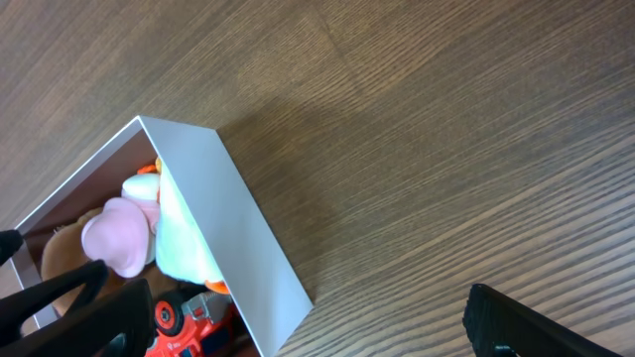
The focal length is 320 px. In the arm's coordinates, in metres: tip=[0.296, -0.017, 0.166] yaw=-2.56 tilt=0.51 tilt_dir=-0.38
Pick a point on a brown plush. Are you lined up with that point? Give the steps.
Brown plush: at (64, 257)
Where the gripper would land: (380, 216)
Gap right in the picture ≈ -0.254 m
Gap up in the picture ≈ -0.037 m
Picture right, in the arm's axes = (cos(yaw), sin(yaw)) = (cos(-2.56), sin(-2.56)) = (-0.836, -0.549)
Picture up, in the arm's axes = (-sin(yaw), cos(yaw)) = (0.549, -0.836)
Move = gap right · picture right + gap up · picture up = -0.254 · (-0.836, -0.549) + (-0.037) · (0.549, -0.836) = (0.192, 0.170) m
Goal = tip + move = (0.296, -0.017) + (0.192, 0.170) = (0.488, 0.153) m
Distance to move = √(0.192² + 0.170²) = 0.256 m
Lined up (within 0.02 m)? 0.256 ≥ 0.02, so no
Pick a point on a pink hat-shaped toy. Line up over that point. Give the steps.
Pink hat-shaped toy: at (115, 233)
Where the gripper would land: (380, 216)
Gap right in the picture ≈ -0.210 m
Gap up in the picture ≈ -0.016 m
Picture right, in the arm's axes = (cos(yaw), sin(yaw)) = (cos(-2.56), sin(-2.56)) = (-0.836, -0.549)
Picture up, in the arm's axes = (-sin(yaw), cos(yaw)) = (0.549, -0.836)
Move = gap right · picture right + gap up · picture up = -0.210 · (-0.836, -0.549) + (-0.016) · (0.549, -0.836) = (0.167, 0.129) m
Goal = tip + move = (0.296, -0.017) + (0.167, 0.129) = (0.463, 0.112) m
Distance to move = √(0.167² + 0.129²) = 0.211 m
Lined up to begin with (within 0.02 m)? 0.211 ≥ 0.02, so no
